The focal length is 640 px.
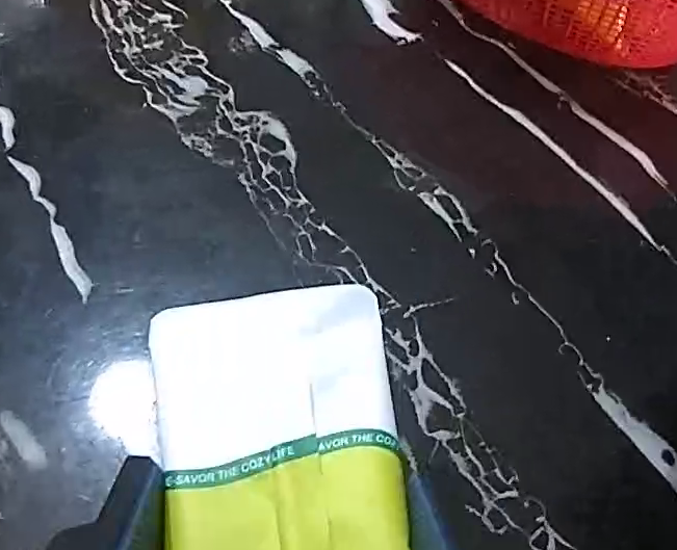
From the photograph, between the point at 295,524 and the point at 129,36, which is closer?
the point at 295,524

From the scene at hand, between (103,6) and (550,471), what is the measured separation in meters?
0.237

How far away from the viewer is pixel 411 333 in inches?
5.98

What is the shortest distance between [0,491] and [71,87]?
0.466 feet

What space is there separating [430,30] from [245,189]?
11.7cm

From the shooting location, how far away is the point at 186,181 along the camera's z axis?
0.579 ft

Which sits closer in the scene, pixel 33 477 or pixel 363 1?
pixel 33 477

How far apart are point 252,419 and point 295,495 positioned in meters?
0.019

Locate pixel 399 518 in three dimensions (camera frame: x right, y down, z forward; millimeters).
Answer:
(12, 45, 113)

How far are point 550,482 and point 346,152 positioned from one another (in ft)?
0.363

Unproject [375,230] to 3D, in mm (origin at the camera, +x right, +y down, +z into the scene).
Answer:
(10, -12, 172)

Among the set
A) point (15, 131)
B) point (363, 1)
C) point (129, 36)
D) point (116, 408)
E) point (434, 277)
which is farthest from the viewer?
point (363, 1)

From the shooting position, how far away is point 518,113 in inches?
8.36

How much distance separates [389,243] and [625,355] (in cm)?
7.0

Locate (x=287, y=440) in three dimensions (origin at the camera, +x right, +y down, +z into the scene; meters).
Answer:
(-0.010, 0.032, 0.122)

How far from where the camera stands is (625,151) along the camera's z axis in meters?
0.207

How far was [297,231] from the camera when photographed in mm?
169

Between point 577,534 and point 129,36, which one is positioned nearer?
point 577,534

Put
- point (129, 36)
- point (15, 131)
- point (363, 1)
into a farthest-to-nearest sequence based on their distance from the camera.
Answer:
point (363, 1) → point (129, 36) → point (15, 131)

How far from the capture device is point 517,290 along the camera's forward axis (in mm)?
164

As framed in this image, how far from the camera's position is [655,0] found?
0.190m

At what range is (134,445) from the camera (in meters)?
0.128

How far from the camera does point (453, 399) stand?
142mm
